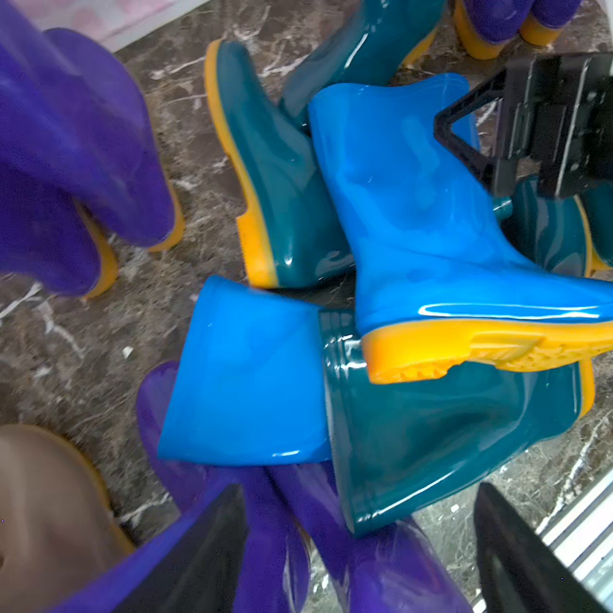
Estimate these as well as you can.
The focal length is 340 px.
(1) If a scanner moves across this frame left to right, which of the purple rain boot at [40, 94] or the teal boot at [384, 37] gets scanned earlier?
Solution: the purple rain boot
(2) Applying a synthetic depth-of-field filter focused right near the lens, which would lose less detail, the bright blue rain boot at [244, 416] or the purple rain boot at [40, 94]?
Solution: the purple rain boot
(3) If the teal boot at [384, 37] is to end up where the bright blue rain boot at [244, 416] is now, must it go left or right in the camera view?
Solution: left
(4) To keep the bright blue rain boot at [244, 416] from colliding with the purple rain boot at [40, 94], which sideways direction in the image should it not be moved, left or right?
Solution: left
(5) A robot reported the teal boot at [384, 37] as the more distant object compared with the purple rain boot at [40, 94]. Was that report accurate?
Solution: yes
